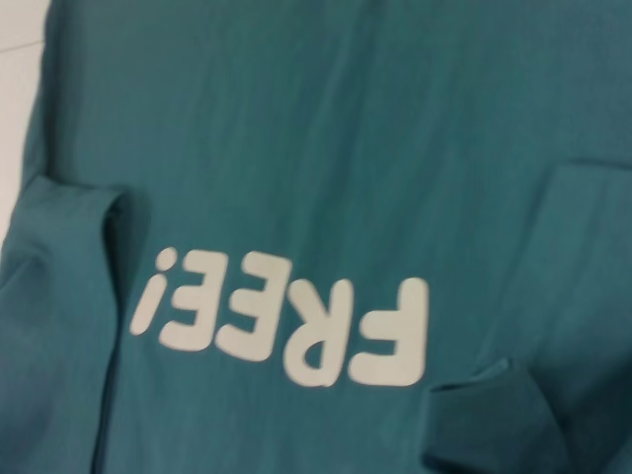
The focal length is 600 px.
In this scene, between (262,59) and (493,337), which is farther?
(262,59)

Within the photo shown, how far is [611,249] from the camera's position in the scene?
0.228 m

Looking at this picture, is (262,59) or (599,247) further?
(262,59)

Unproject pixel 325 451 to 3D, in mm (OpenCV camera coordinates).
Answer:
(2, 93, 263)

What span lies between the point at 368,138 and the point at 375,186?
0.027m

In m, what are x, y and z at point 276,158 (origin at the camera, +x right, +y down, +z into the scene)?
(-0.025, -0.044, 0.326)

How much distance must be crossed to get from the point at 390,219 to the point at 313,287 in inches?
1.97

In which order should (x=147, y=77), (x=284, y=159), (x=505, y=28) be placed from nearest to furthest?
(x=505, y=28)
(x=284, y=159)
(x=147, y=77)

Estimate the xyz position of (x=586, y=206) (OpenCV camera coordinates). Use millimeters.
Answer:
(104, -13, 238)

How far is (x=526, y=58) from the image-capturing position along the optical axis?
270mm

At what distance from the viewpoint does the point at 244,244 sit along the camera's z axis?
1.049ft

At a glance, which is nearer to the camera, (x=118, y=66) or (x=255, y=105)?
(x=255, y=105)

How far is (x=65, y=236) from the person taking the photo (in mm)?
383

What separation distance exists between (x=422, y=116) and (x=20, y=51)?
37.5 cm

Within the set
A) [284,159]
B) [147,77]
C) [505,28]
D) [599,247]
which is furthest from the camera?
[147,77]

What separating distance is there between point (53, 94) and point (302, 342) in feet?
0.938

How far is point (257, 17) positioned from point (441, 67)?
0.134 metres

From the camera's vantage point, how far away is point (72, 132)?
16.55 inches

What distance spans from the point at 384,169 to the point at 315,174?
3.9 cm

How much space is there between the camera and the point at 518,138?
26.1cm

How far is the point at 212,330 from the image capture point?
0.313m

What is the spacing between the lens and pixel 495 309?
0.244 metres

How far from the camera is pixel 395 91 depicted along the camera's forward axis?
0.986ft
